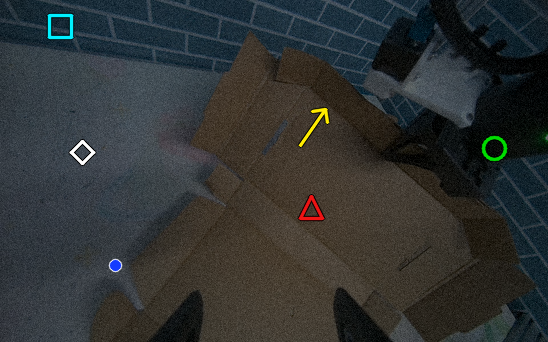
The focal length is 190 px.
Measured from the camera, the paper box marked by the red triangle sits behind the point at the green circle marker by 15.9 cm.
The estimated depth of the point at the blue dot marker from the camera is 23.4 cm.
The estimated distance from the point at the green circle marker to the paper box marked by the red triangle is 20.1 cm.
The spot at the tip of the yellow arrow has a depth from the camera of 27.3 cm.
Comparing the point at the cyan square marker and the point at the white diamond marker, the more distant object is the point at the cyan square marker.
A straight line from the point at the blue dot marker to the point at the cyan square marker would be 39.6 cm long.
